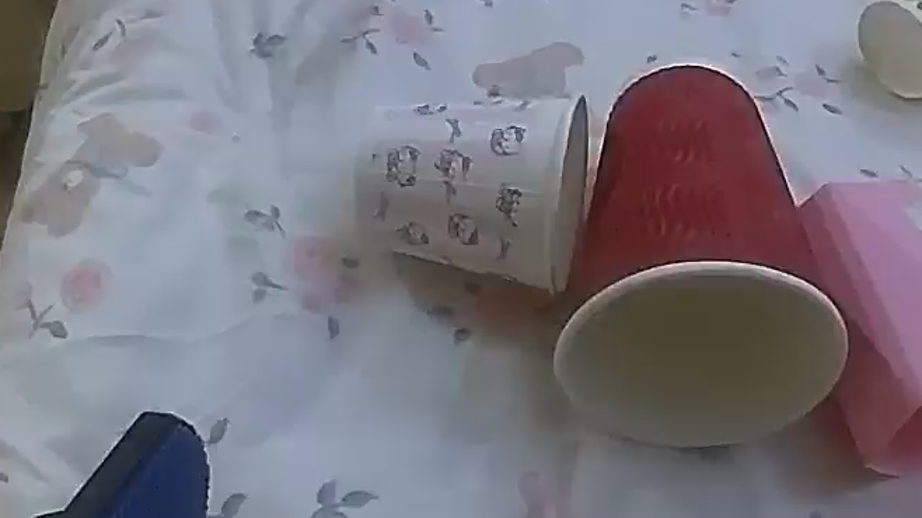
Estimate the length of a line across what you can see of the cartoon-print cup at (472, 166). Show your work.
True span ~ 5.6 cm
Edges: (472, 104), (472, 272)
Apparent span = 272 - 104 = 168 px
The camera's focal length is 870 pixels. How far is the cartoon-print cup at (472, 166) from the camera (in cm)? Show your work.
Distance = focal length * true span / apparent span = 870 * 5.6 / 168 = 29.0 cm
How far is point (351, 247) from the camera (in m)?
0.314
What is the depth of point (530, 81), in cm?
38.6
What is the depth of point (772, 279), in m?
0.227
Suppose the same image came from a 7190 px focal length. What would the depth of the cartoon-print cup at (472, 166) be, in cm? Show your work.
Distance = focal length * true span / apparent span = 7190 * 5.6 / 168 = 239.7 cm
